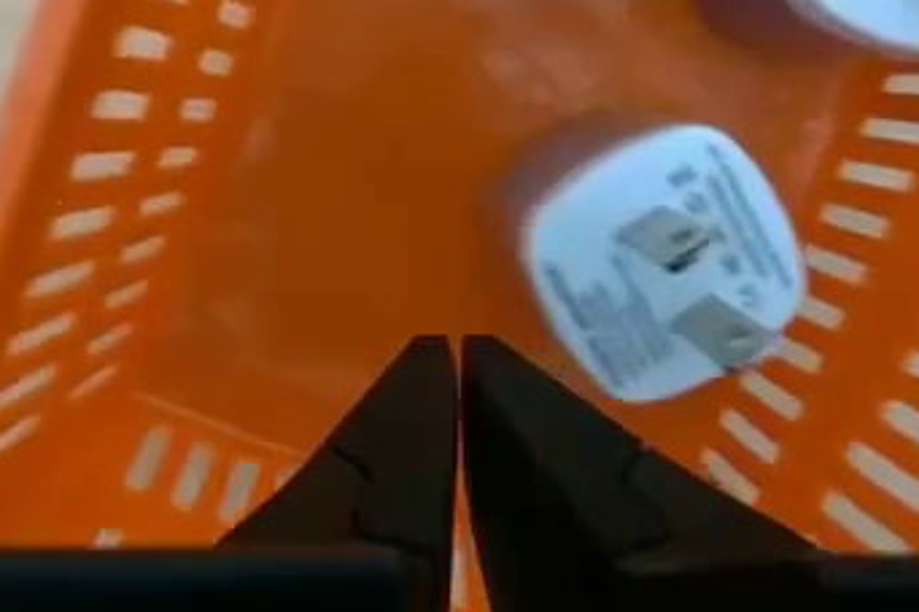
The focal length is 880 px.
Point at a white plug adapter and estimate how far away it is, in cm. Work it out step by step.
Location: (653, 233)
Edge pixels: (536, 302), (775, 197)
Apparent size = sqrt((775 - 536)**2 + (302 - 197)**2) = 261 px
Physical size ~ 3.1 cm
Distance from the camera = focal length * physical size / apparent size = 880 * 3.1 / 261 = 10.5 cm
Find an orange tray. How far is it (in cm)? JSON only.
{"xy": [300, 66], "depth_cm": 13.4}
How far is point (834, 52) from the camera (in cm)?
13.1
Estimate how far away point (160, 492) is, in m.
0.134
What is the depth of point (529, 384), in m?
0.089
